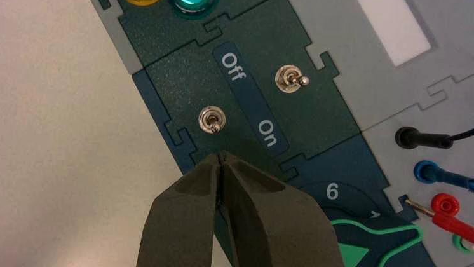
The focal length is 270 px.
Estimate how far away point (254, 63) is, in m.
0.166
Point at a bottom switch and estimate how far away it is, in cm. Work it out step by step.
Pixel: (213, 119)
Edges: (211, 105), (211, 133)
Span in pixels = 133 − 105 = 28 px
Real span ≈ 1.7 cm
Distance from the camera = focal length × real span / span in pixels = 270 × 1.7 / 28 = 16.4 cm
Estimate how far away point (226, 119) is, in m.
0.167
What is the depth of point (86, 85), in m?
0.175
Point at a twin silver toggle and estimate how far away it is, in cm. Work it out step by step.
Pixel: (288, 79)
Edges: (283, 65), (297, 90)
Span in pixels = √((297 − 283)² + (90 − 65)²) = 29 px
Real span ≈ 1.7 cm
Distance from the camera = focal length × real span / span in pixels = 270 × 1.7 / 29 = 15.8 cm
